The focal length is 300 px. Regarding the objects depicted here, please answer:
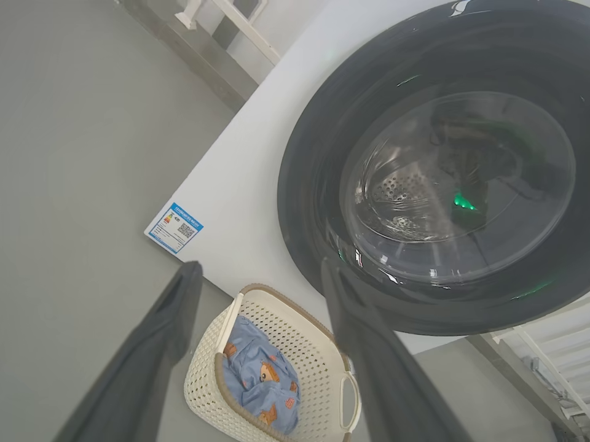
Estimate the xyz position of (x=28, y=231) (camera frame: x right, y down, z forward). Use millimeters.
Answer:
(-392, 16, 409)

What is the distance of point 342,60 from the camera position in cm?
35.1

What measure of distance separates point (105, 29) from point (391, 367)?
3.611 feet

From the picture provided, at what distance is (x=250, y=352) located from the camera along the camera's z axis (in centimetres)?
49.7

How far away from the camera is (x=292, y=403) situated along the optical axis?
1.678 feet

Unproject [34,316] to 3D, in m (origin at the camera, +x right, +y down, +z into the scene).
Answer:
(-0.340, 0.126, 0.365)

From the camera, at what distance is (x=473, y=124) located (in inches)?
15.77

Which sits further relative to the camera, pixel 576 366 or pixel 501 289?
pixel 576 366

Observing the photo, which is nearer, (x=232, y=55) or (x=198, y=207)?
(x=198, y=207)

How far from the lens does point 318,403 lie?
559mm

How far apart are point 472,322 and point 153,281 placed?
1.752ft

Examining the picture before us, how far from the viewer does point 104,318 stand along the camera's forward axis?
1.401 feet

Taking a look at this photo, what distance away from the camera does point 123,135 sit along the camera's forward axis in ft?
2.122

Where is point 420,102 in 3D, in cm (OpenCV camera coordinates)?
(14.9, -14.1, 36.9)

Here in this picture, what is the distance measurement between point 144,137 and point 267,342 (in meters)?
0.541

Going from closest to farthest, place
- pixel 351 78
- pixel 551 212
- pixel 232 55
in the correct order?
1. pixel 351 78
2. pixel 551 212
3. pixel 232 55

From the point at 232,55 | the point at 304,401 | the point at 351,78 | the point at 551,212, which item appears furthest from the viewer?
the point at 232,55

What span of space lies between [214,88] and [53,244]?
789mm

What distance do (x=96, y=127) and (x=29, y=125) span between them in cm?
12.5

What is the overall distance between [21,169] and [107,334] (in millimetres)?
302

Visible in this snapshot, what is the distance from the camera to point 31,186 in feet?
1.450

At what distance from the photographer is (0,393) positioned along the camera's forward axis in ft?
0.998

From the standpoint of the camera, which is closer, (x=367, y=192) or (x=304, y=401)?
(x=367, y=192)
